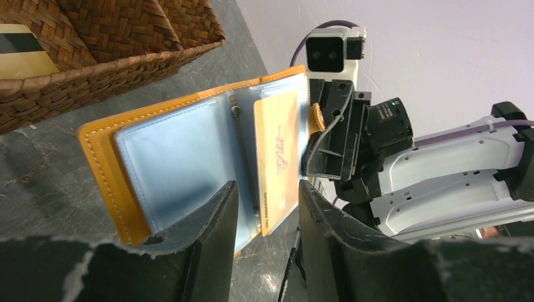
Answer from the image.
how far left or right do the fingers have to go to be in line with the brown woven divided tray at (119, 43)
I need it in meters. 0.122 m left
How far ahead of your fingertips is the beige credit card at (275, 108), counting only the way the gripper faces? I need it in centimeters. 4.4 cm
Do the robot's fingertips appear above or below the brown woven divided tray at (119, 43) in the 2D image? below
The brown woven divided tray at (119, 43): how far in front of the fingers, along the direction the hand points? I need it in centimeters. 12.9 cm
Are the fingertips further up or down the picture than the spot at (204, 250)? up
